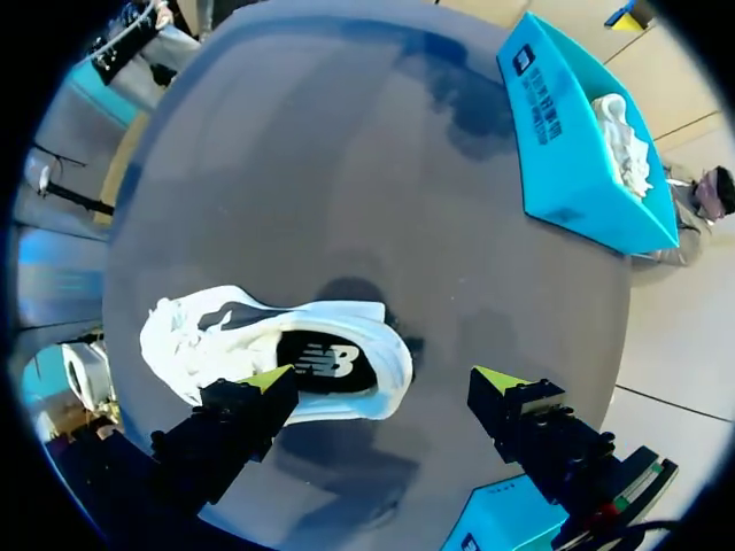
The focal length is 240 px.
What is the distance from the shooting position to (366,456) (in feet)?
0.771

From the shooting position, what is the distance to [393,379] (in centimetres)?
13.0

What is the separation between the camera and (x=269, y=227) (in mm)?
229

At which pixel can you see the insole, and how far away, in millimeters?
(324, 363), 193 millimeters

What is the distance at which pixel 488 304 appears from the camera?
0.255m

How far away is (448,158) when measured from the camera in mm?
253

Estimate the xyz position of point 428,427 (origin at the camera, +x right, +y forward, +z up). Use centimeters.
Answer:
(5.3, 24.4, -17.1)

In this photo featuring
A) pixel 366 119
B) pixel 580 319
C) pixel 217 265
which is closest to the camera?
pixel 217 265

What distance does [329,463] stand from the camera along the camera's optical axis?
22.9cm

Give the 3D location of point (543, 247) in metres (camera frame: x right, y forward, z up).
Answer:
(0.211, 0.267, 0.046)

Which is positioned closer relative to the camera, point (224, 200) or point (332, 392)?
point (332, 392)

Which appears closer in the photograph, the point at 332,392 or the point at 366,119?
the point at 332,392

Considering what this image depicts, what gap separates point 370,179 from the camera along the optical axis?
24.2 centimetres

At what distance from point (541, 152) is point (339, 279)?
0.285 m

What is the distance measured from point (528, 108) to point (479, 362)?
34.6 cm

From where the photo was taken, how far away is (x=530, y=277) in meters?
0.263

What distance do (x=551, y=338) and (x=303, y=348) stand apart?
307mm

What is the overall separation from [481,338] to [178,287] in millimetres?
363
